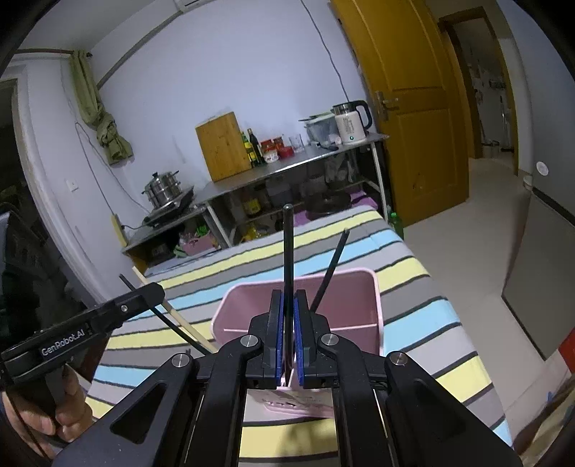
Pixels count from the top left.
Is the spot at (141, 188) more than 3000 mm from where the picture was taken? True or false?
false
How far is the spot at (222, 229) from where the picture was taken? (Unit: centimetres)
129.4 cm
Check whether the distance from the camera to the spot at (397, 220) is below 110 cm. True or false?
false
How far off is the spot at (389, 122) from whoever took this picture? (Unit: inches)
43.0 in
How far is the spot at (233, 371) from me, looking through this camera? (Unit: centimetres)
6.2 cm
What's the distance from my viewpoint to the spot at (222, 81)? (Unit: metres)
1.204 m
